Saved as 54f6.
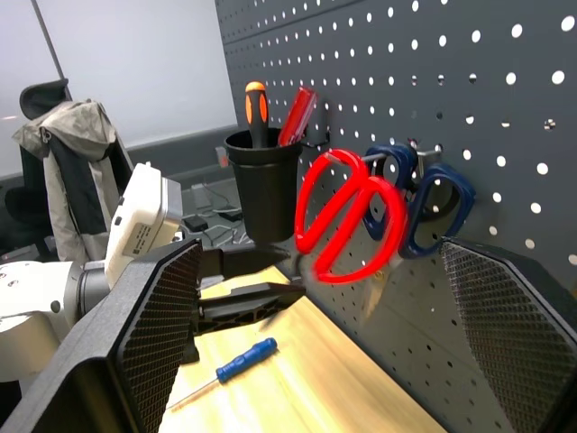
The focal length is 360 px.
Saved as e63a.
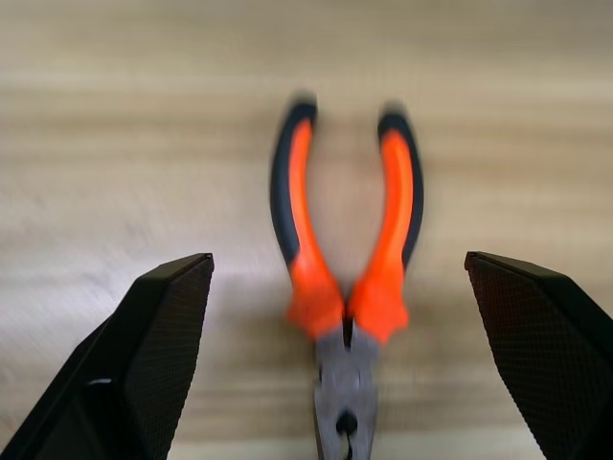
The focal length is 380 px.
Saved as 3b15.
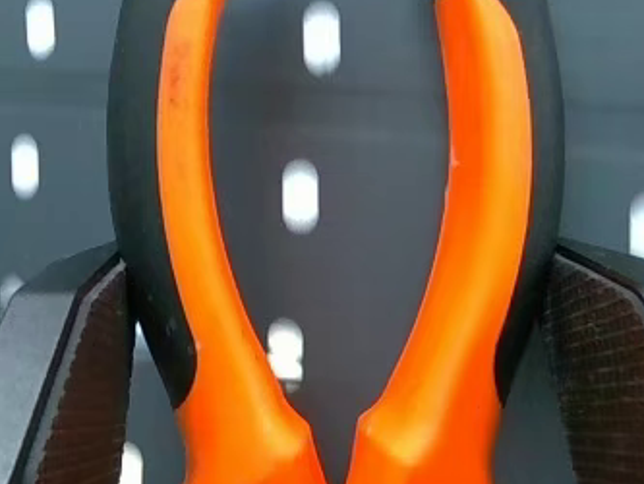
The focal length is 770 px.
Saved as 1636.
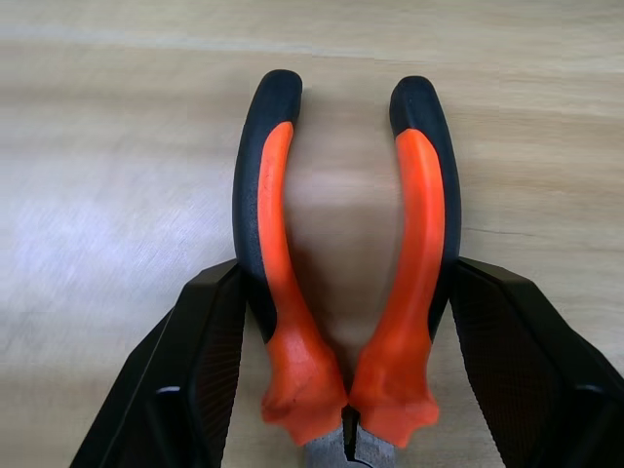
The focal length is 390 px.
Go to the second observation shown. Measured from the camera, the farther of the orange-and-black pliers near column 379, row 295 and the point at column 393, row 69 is the point at column 393, row 69.
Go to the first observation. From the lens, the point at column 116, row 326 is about sixty-three millimetres away.
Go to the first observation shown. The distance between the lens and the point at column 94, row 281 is two hundred nineteen millimetres.
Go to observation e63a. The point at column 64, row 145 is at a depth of one hundred fifty-five millimetres.
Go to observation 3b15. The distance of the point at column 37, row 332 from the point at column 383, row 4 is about sixty-eight millimetres.
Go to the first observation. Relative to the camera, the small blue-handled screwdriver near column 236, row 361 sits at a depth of four hundred fifty millimetres.
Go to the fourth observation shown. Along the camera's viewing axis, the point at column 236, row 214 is ninety-three millimetres out.
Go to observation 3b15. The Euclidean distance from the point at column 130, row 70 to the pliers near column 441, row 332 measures forty-seven millimetres.
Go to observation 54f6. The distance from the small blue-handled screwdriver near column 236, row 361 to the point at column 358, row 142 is three hundred eight millimetres.
